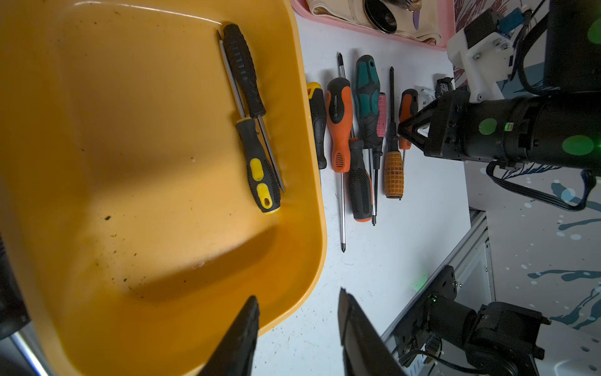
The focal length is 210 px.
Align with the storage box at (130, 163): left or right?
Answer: Left.
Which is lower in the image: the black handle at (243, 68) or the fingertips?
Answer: The fingertips.
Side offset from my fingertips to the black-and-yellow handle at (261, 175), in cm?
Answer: 3 cm to the left.
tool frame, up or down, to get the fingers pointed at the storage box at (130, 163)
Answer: Up.
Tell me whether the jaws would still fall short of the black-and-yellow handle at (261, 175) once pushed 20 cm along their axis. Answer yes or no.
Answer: No.
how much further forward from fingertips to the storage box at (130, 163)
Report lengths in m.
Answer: 0.08 m.
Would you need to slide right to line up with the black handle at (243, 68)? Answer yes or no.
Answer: No.
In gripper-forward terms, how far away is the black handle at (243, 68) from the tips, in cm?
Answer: 14 cm.
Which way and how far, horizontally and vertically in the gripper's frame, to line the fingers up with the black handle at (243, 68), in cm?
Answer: 5 cm to the left, 9 cm up.
